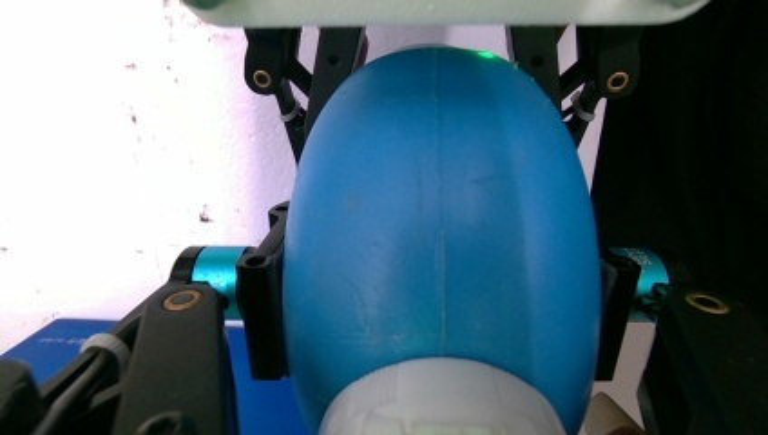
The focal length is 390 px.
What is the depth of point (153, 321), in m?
0.07
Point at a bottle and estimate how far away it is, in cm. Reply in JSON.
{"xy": [444, 236], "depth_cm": 6.5}
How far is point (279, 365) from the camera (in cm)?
8.3
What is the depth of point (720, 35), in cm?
24.9
